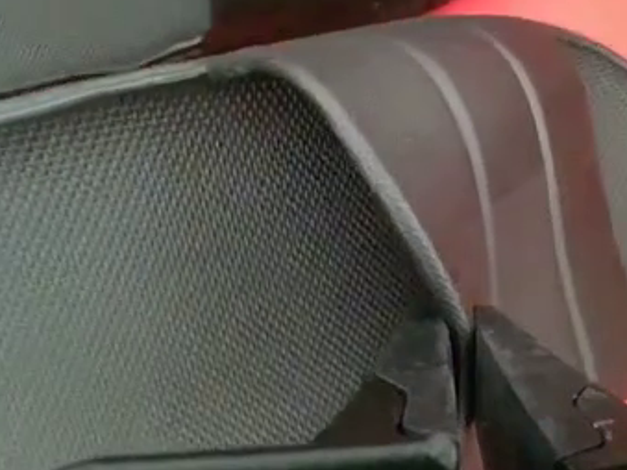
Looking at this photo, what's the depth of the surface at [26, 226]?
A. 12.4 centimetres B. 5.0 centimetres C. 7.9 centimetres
A
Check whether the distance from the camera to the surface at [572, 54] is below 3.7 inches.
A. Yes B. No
B
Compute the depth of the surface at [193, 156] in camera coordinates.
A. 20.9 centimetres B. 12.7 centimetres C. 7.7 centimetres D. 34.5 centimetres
B
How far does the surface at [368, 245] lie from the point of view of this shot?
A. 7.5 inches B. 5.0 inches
B
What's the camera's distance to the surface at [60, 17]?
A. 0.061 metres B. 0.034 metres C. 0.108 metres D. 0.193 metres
D
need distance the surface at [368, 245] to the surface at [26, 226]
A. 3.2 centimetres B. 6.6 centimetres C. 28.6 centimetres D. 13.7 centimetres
B
